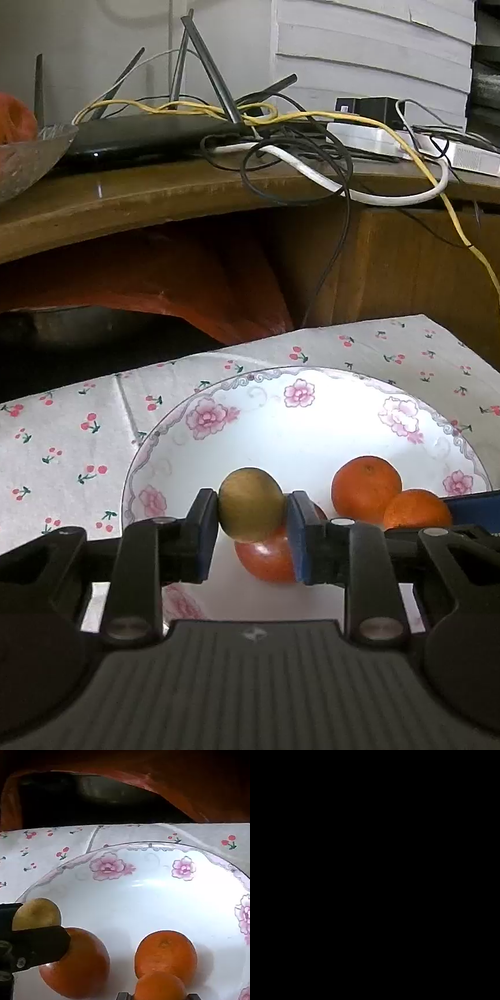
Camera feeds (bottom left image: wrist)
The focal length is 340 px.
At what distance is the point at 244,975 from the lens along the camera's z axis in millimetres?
170

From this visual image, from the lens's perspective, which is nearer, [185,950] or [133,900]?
[185,950]

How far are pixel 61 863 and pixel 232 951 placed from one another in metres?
0.19

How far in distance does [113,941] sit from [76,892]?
52 millimetres

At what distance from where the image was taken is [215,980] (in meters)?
0.18

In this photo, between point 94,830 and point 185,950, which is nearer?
point 185,950

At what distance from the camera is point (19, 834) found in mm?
372

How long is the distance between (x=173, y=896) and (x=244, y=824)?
0.364ft

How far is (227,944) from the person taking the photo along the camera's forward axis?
193 millimetres

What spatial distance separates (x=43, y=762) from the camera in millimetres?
401

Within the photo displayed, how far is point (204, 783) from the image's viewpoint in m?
0.36

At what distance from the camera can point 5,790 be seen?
0.40 meters

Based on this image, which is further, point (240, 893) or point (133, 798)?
point (133, 798)

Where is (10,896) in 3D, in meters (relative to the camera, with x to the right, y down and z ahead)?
(-0.105, 0.018, 0.296)

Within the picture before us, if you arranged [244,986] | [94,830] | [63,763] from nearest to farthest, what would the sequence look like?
[244,986] < [94,830] < [63,763]

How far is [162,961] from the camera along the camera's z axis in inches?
6.78

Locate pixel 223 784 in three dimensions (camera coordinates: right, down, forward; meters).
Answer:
(0.115, -0.110, 0.381)

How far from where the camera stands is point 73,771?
0.37 metres

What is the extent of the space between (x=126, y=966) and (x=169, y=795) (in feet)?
0.65

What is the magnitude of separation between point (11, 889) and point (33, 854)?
1.95 inches

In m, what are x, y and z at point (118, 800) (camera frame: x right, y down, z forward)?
(-0.008, -0.092, 0.407)

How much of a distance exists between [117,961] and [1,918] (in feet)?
0.26

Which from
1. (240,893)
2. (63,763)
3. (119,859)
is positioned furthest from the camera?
(63,763)
